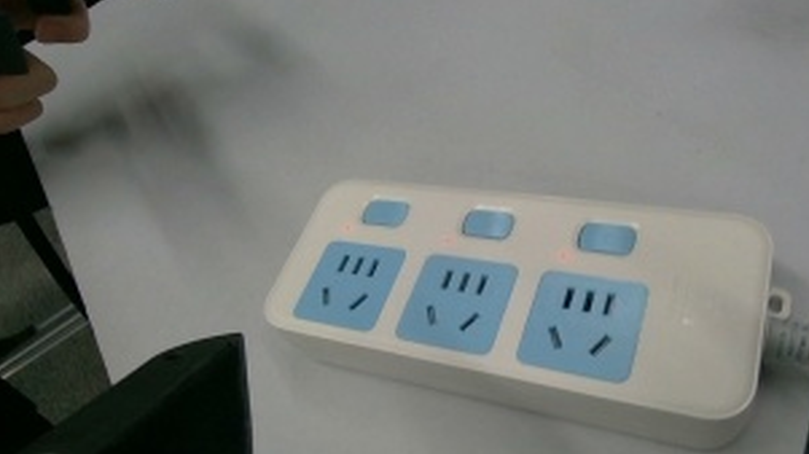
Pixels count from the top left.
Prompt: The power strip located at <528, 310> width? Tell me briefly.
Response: About 0.074 m, judging by the image.

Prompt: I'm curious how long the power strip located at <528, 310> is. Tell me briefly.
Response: Estimated 0.165 m.

